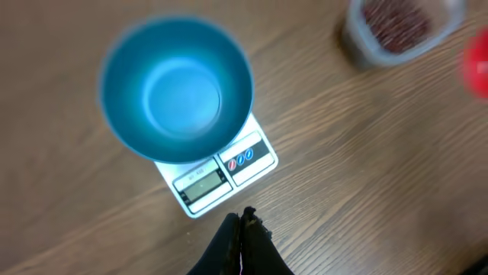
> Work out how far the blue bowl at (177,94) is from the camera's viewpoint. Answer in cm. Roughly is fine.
33 centimetres
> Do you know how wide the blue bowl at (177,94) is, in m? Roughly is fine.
0.16 metres
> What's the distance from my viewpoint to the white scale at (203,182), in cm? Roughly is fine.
35 centimetres
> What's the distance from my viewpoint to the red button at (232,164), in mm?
355 millimetres
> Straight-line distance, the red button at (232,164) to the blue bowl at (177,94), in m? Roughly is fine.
0.12 metres
